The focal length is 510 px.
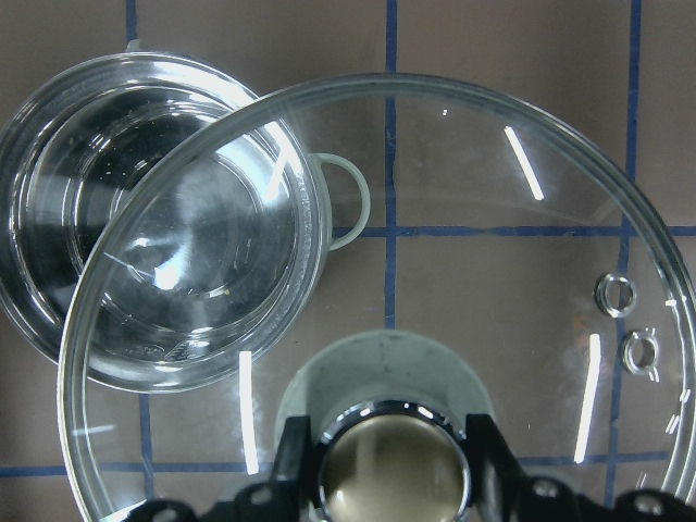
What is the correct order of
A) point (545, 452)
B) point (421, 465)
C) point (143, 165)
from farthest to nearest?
point (545, 452)
point (143, 165)
point (421, 465)

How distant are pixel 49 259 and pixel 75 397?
241mm

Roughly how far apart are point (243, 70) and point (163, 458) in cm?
38.7

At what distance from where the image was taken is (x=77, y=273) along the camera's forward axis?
40.8cm

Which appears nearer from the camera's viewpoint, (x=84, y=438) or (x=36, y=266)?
(x=84, y=438)

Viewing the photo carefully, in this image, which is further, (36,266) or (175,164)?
(36,266)

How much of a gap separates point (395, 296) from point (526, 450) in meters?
0.21

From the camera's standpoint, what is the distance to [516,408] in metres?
0.51

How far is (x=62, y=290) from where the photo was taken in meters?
0.39

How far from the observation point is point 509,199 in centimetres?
49.4

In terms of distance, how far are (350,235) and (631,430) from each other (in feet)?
1.19

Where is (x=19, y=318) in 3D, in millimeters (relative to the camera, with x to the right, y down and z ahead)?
(-236, 41, 358)

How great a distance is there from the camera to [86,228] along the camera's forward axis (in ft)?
1.41

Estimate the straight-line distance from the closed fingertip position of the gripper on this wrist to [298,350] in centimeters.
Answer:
34.7

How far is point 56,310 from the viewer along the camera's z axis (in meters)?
0.37

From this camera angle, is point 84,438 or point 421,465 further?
point 84,438

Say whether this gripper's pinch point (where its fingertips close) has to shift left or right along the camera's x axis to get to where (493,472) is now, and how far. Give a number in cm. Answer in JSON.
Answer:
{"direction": "right", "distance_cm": 2.4}

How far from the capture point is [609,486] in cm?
52.7

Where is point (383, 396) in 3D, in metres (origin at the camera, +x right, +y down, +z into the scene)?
(0.009, 0.038, 0.142)

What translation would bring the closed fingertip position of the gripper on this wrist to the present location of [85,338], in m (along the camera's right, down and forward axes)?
(-0.111, -0.028, 0.030)

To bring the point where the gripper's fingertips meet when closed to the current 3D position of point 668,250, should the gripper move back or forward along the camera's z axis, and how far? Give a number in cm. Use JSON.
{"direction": "forward", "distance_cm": 2.1}

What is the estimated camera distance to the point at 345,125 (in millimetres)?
481

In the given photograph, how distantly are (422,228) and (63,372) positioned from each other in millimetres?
361

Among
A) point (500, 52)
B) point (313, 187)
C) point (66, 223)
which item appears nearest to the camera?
point (313, 187)

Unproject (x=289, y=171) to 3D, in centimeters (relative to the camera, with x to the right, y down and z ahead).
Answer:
(-4.3, -6.4, 36.2)

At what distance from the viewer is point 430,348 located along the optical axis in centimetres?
15.8
